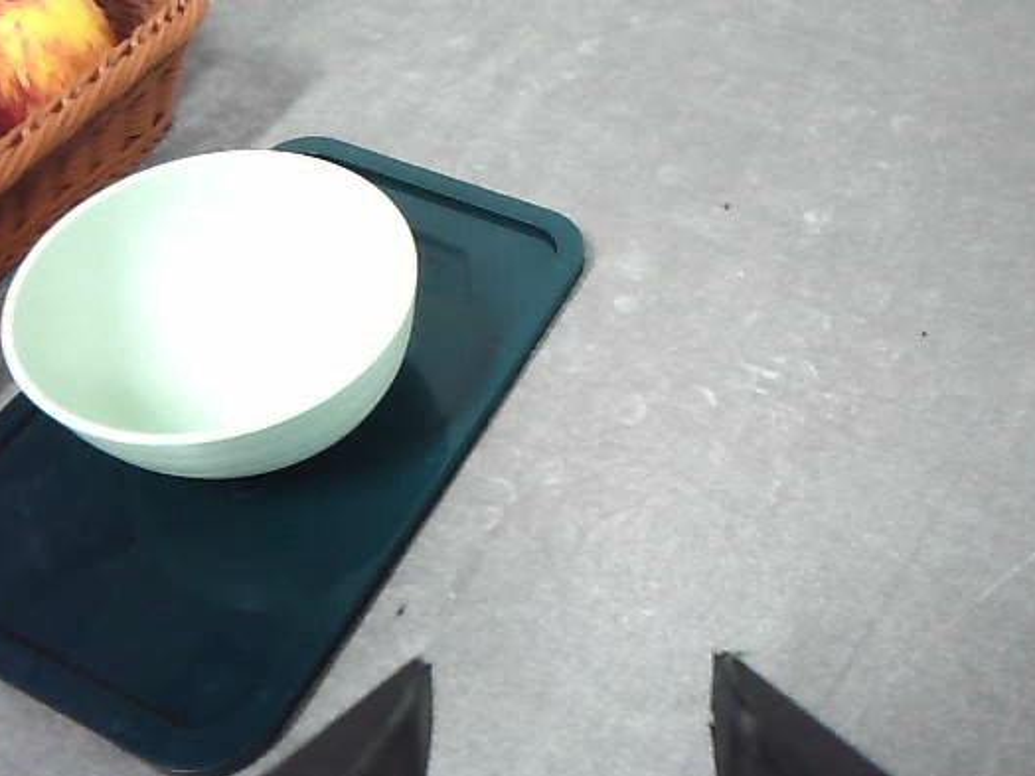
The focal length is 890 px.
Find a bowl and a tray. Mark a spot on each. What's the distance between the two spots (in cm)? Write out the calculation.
Bowl: pixel (206, 320), depth ≈ 34.8 cm
Tray: pixel (170, 611), depth ≈ 29.7 cm
Offset across the image ≈ 10.5 cm
Depth offset = 34.8 - 29.7 = 5.1 cm
Total distance = √(offset across the image² + depth offset²) = √(10.5² + 5.1²) = 11.7 cm
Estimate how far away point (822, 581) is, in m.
0.31
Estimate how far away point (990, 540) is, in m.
0.32
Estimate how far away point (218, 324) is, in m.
0.35
